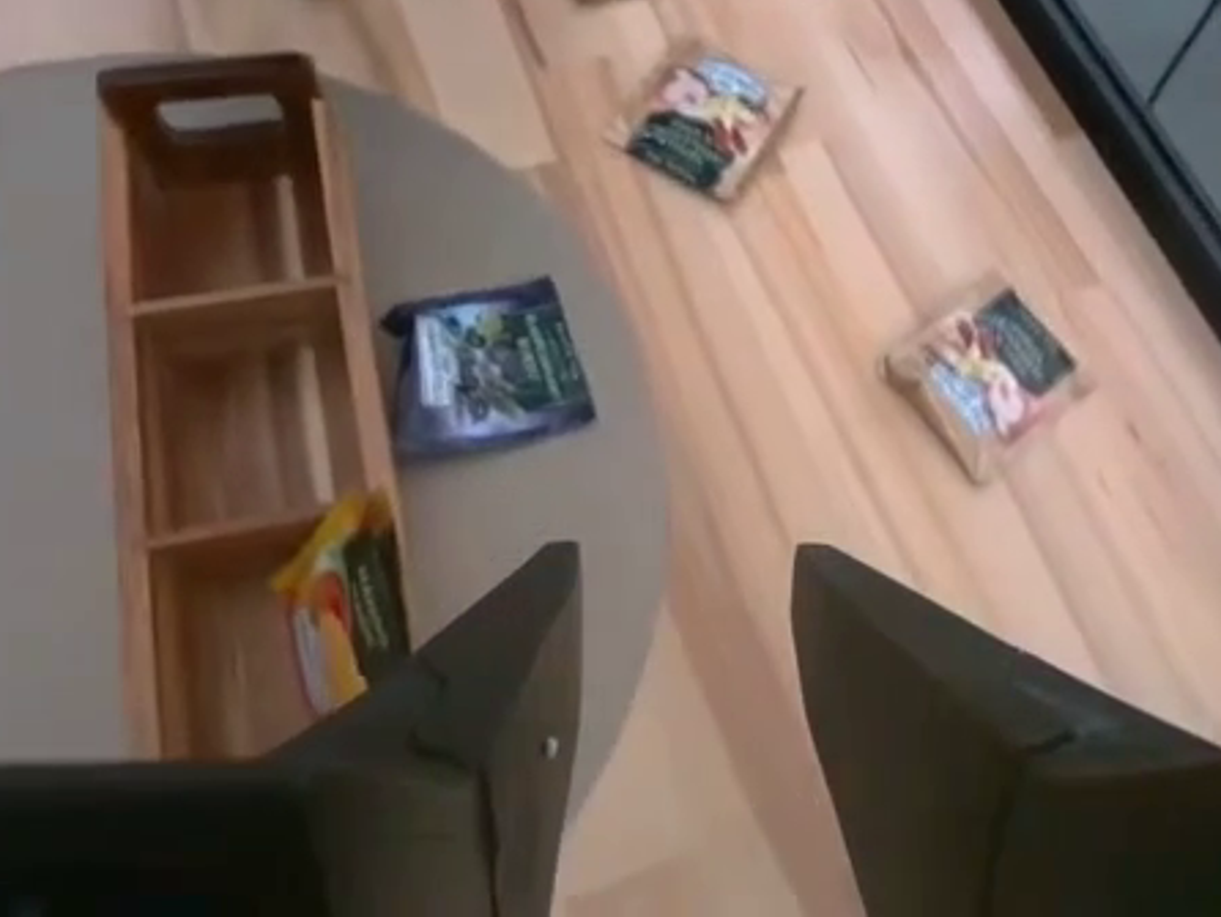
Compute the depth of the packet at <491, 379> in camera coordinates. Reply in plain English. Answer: Roughly 33.1 centimeters.
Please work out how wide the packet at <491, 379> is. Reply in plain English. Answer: Roughly 6.8 centimeters.
